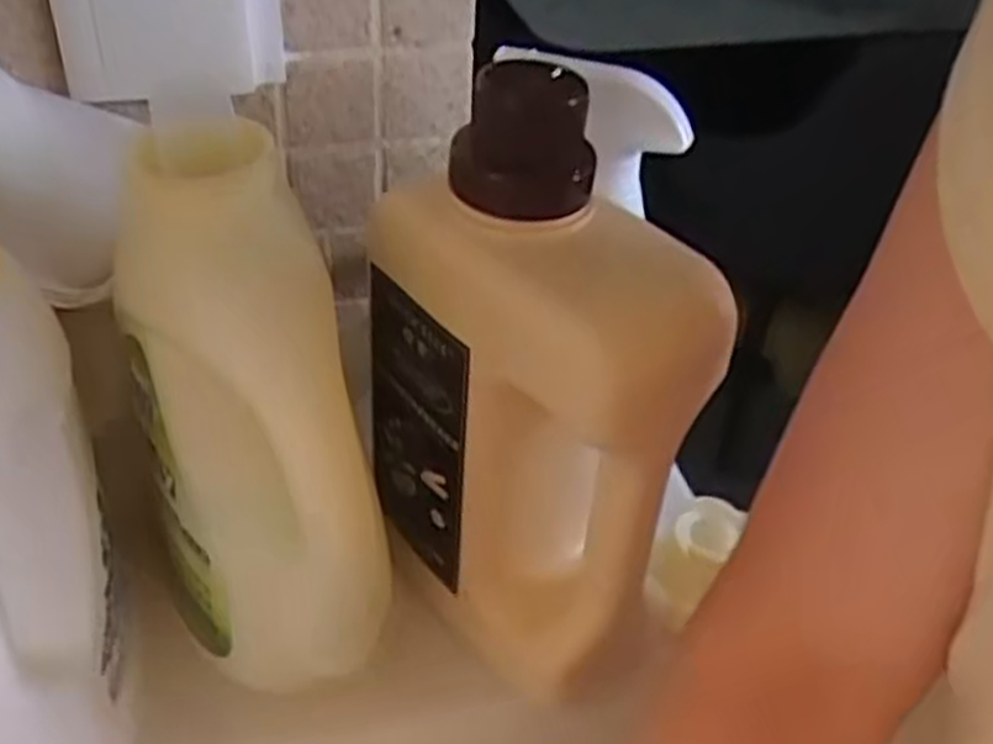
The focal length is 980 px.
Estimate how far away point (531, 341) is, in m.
0.373
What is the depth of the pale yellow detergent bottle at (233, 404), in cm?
39.6
